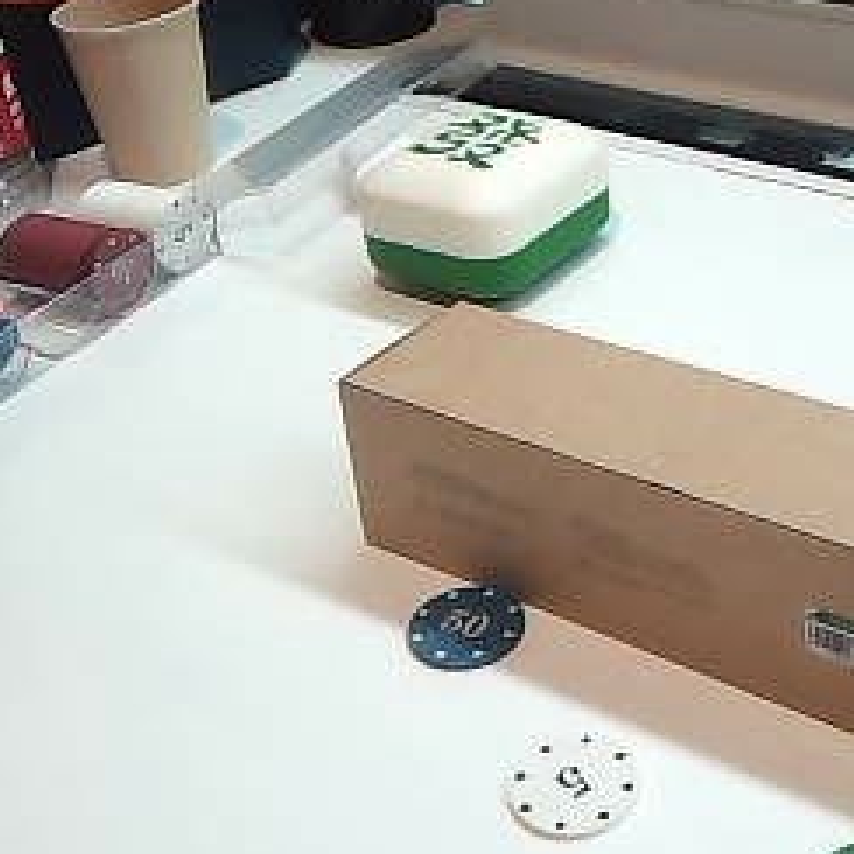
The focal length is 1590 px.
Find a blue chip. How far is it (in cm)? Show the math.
Location: (463, 628)
Endpoints: (411, 628), (523, 628)
Apparent span = 523 - 411 = 112 px
Real span ≈ 3.7 cm
Depth = focal length * real span / apparent span = 1590 * 3.7 / 112 = 52.5 cm
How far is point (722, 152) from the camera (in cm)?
83.1
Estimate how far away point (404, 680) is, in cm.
50.2
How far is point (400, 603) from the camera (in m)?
0.535
